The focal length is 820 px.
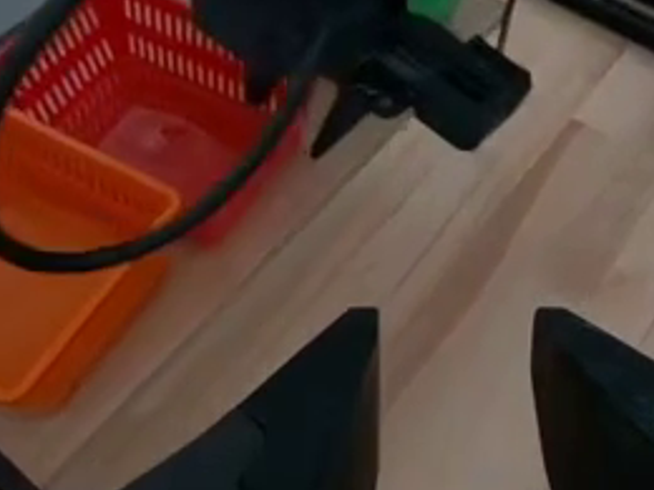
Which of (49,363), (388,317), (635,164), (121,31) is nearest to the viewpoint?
(49,363)

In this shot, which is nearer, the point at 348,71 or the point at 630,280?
the point at 348,71

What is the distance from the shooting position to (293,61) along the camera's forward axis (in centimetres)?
29.0

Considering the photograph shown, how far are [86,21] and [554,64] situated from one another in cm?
41.0

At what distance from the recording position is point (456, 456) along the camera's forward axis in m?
0.518

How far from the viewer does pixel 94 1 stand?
46.9cm

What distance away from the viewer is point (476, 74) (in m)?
0.320

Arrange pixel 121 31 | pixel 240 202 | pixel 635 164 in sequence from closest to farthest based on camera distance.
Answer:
1. pixel 240 202
2. pixel 121 31
3. pixel 635 164

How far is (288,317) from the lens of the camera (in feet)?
1.870

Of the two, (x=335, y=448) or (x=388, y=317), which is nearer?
(x=335, y=448)

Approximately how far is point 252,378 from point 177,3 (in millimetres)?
242

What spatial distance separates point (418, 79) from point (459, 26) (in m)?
0.219

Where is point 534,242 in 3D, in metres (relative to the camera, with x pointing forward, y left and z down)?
(0.602, -0.156, -0.002)

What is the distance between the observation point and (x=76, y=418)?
1.238 feet

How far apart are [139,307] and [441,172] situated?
30.9 centimetres

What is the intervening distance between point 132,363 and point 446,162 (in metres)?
0.334

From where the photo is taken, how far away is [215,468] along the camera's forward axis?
6.5 centimetres

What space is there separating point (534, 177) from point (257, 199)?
28.1 centimetres

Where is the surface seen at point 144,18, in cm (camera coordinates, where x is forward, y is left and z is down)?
(47.8, 10.5, -13.2)

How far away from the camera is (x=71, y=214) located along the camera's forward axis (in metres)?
0.431

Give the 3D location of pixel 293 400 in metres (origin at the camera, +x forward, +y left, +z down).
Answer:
(0.078, 0.003, 0.015)

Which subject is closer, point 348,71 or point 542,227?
point 348,71

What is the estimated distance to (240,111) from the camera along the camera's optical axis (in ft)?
1.590
